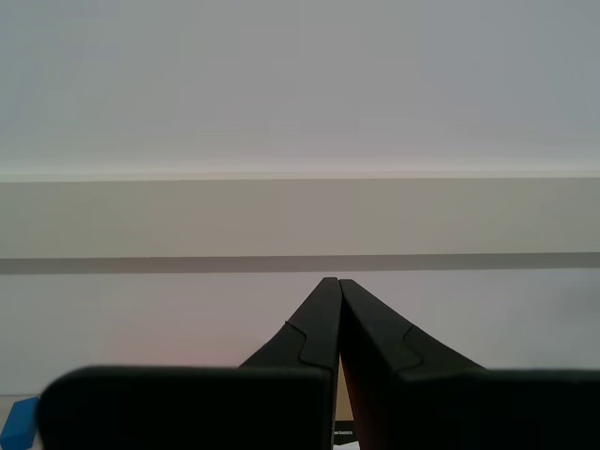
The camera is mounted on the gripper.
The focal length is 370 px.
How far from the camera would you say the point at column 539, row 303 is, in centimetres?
around 31.3 centimetres
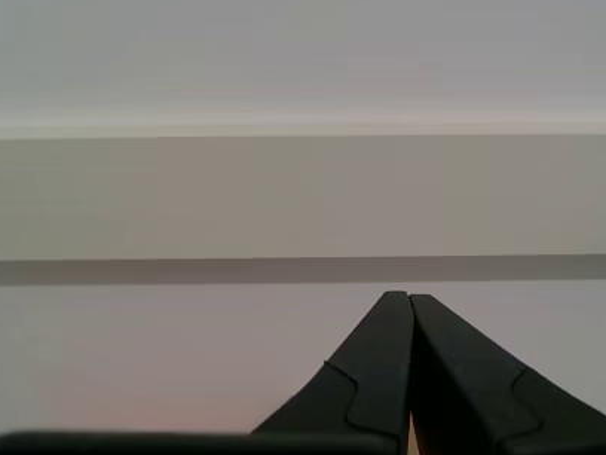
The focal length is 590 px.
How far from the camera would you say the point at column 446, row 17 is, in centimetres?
around 26.0 centimetres
